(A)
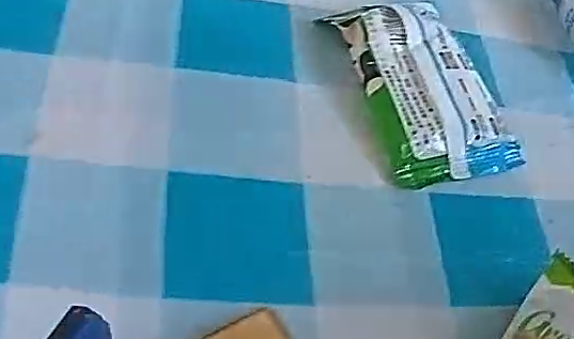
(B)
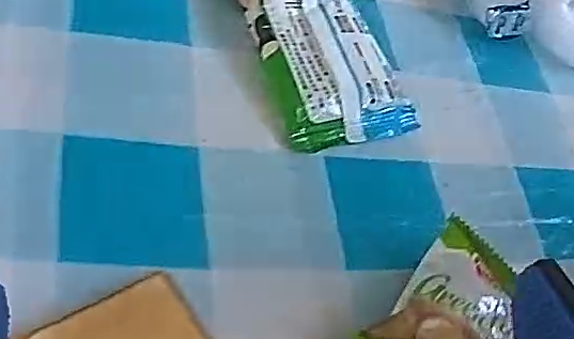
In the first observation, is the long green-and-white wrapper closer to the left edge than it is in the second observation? No.
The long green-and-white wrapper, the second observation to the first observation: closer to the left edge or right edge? Right edge.
